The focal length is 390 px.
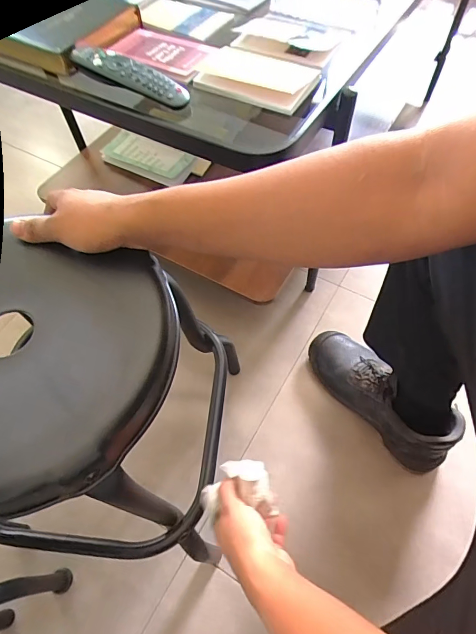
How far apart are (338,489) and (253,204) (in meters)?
0.558

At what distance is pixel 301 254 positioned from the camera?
348mm

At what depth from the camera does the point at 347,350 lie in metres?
0.749

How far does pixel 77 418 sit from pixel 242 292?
1.431ft

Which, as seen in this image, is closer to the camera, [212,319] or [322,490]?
[322,490]

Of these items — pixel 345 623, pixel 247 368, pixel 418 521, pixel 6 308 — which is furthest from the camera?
pixel 247 368

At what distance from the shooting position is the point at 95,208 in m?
0.352

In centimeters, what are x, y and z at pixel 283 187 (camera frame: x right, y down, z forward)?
(3.7, -10.4, 31.6)

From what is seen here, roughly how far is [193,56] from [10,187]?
0.797 m

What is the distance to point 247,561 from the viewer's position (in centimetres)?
37.2

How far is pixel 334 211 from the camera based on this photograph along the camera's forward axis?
31.1cm

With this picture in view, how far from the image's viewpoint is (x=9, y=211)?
111.5cm

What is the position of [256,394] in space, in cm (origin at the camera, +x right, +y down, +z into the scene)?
(3.6, 15.2, 77.2)

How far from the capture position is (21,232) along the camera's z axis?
38.8cm

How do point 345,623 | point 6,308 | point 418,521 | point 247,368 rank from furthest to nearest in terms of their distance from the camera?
point 247,368
point 418,521
point 6,308
point 345,623

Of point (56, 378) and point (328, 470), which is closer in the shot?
point (56, 378)

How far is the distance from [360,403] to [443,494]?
21.0 cm

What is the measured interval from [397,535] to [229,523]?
15.08 inches

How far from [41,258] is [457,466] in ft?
2.374

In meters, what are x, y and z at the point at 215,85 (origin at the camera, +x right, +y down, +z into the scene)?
(-0.030, -0.302, 0.510)

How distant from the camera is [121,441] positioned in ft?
1.051

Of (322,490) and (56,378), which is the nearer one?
(56,378)

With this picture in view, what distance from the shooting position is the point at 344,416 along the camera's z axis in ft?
2.445
